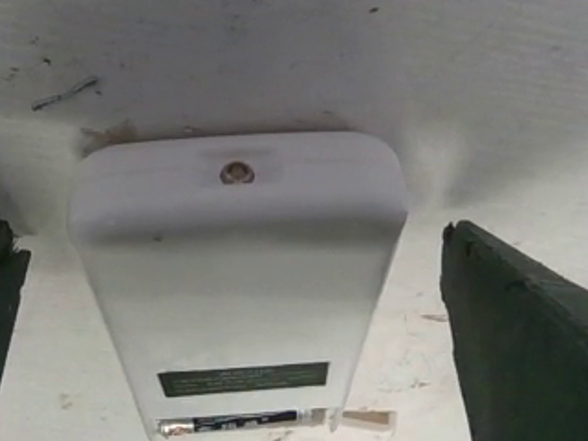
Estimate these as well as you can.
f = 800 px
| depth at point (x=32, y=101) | 0.117 meters |
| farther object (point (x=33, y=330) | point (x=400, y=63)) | point (x=33, y=330) |
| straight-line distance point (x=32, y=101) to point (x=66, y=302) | 0.074 meters |
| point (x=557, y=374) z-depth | 0.094 meters |
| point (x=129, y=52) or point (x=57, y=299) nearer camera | point (x=129, y=52) |
